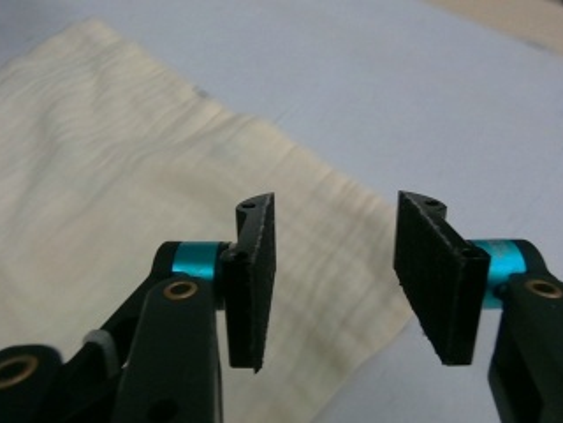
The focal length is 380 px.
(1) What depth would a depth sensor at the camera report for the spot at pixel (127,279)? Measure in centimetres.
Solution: 18 cm.
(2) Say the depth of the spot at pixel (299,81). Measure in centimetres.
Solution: 23 cm.
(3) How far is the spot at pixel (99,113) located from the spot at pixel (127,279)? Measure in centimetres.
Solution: 10 cm.
